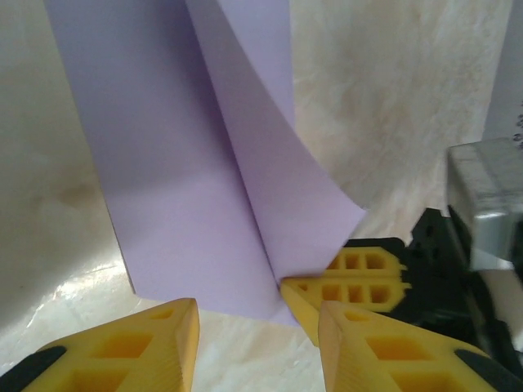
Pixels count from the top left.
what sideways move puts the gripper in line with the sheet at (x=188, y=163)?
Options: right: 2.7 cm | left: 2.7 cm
left: 2.7 cm
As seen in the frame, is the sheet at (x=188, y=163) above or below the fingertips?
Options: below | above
above
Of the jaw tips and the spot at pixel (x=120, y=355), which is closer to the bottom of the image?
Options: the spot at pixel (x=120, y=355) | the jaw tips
the spot at pixel (x=120, y=355)
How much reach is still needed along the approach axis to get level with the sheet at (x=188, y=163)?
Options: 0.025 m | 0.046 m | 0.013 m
0.046 m
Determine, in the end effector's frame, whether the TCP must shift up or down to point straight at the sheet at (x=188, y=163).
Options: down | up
up
